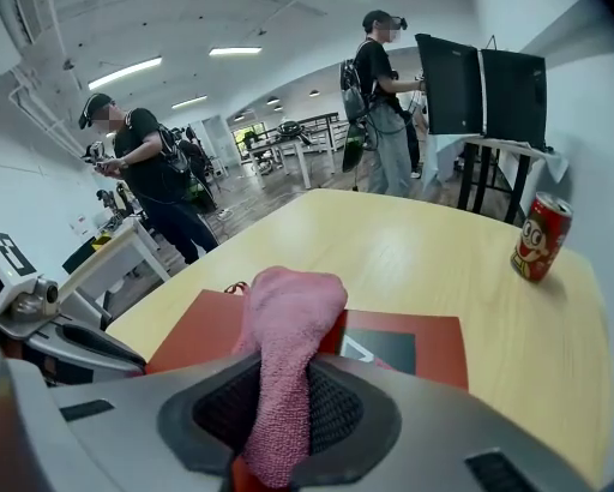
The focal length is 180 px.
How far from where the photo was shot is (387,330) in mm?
113

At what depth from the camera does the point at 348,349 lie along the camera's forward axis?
108 millimetres

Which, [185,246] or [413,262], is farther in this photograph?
[185,246]

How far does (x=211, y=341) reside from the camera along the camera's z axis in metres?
0.132

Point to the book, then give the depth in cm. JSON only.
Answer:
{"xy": [421, 348], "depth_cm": 9.7}

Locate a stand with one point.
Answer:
(477,83)

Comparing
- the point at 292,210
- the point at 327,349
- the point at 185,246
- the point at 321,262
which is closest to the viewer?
the point at 327,349

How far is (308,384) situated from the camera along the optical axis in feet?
0.253

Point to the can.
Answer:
(540, 238)

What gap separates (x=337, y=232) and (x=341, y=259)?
0.226ft

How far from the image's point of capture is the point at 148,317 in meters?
0.220

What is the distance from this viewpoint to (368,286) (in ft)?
0.636

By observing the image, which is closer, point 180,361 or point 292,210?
point 180,361

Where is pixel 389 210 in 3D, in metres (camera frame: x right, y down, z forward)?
(0.148, -0.064, 0.316)

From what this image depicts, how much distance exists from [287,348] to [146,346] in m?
0.244

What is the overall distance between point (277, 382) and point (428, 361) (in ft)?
0.300

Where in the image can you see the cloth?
(290, 310)

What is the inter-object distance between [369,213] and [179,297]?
36.0cm

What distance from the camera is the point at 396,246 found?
0.236 m

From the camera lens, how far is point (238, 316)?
0.494 feet

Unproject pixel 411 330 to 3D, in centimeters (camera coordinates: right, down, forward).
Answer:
(7.2, 5.6, 10.8)
